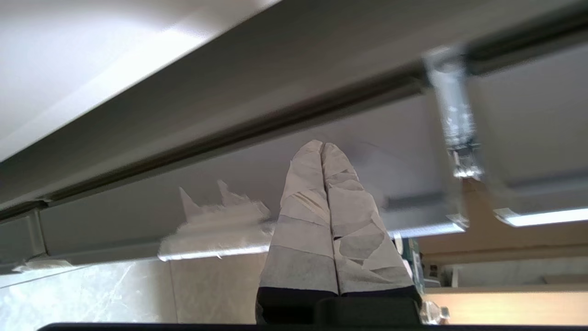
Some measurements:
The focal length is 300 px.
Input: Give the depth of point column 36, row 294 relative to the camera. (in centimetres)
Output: 90.8 centimetres
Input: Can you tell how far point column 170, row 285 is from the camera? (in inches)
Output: 50.9 inches
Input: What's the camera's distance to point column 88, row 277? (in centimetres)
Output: 104.1 centimetres
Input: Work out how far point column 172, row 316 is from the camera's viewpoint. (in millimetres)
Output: 1258 millimetres
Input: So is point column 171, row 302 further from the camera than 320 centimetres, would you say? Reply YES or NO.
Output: NO
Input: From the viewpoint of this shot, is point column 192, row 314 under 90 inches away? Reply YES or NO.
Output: YES
